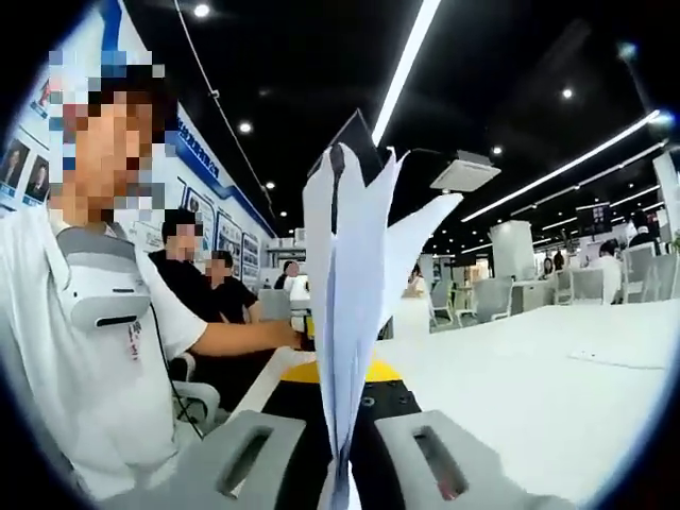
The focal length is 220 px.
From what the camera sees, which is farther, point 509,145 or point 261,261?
point 261,261

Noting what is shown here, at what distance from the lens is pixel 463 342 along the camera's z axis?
1.688ft

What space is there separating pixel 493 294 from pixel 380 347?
221.7 centimetres

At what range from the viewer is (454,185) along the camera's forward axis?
3283 mm

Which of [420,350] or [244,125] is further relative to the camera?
[244,125]

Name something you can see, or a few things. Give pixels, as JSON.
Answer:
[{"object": "thin sheet", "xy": [622, 358]}]

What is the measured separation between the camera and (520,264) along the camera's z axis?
498.8 centimetres

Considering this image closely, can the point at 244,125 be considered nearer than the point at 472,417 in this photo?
No

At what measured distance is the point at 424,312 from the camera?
6.834 feet

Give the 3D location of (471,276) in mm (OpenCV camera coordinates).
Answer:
(3330, 472, 5000)

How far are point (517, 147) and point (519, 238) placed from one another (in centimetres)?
400.5

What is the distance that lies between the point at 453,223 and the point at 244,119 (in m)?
5.35

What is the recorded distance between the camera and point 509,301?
1759 mm

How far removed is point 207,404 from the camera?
1.430 ft

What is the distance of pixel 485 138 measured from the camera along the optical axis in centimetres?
242.7

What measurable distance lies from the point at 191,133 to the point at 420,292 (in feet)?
10.45

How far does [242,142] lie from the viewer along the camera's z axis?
280.0 centimetres

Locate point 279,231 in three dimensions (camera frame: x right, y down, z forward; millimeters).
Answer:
(-1616, -725, 5770)
